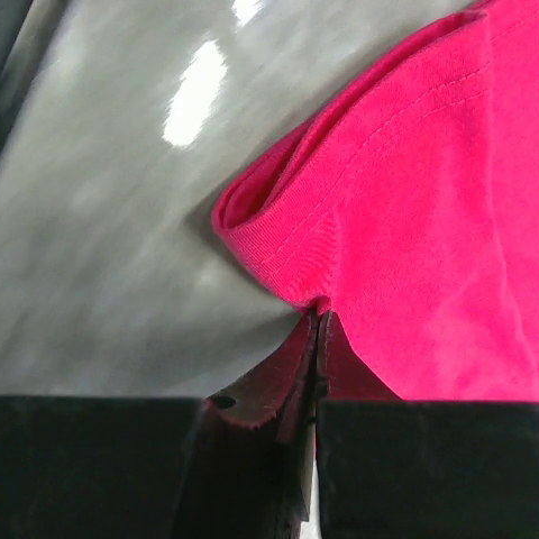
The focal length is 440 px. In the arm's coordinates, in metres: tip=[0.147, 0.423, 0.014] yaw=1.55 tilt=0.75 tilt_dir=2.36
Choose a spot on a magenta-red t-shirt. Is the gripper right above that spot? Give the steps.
Magenta-red t-shirt: at (480, 202)
Going straight down, the gripper lands at: (317, 320)
Gap right in the image ≈ 0.073 m
Gap up in the image ≈ 0.033 m
Image right, in the arm's axes = (cos(yaw), sin(yaw)) = (cos(1.55), sin(1.55)) = (0.021, 1.000)
Image up, in the arm's axes = (-sin(yaw), cos(yaw)) = (-1.000, 0.021)
Move = gap right * image right + gap up * image up = 0.073 * (0.021, 1.000) + 0.033 * (-1.000, 0.021) = (-0.031, 0.074) m
Goal = tip + move = (0.147, 0.423) + (-0.031, 0.074) = (0.116, 0.497) m
Distance to move = sqrt((-0.031)^2 + 0.074^2) = 0.080 m
Lined up (within 0.02 m)? 0.080 >= 0.02, so no
